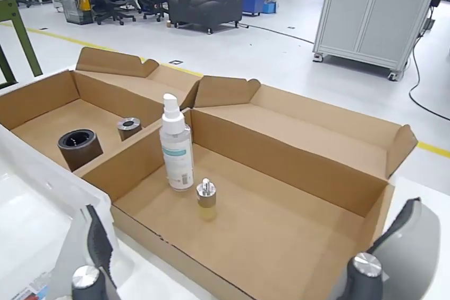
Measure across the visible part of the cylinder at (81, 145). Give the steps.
Actual size ≈ 5.1 cm
Edge pixels: (62, 156), (97, 138)
Apparent size = sqrt((97 - 62)^2 + (156 - 138)^2) = 39 px
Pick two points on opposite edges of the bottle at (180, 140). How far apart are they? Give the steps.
Actual size ≈ 3.9 cm
Edge pixels: (161, 143), (191, 139)
Apparent size = sqrt((191 - 161)^2 + (143 - 139)^2) = 30 px
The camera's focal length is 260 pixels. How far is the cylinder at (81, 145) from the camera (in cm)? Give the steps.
Depth = focal length * actual size / apparent size = 260 * 5.1 / 39 = 34.0 cm
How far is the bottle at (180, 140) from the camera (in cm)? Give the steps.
Depth = focal length * actual size / apparent size = 260 * 3.9 / 30 = 33.8 cm
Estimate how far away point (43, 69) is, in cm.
240.7
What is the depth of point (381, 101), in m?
2.125
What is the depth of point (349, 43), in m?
2.448
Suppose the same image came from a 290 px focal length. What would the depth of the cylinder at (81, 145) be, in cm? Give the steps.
Depth = focal length * actual size / apparent size = 290 * 5.1 / 39 = 37.9 cm
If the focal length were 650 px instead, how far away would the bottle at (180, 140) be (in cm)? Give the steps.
Depth = focal length * actual size / apparent size = 650 * 3.9 / 30 = 84.5 cm
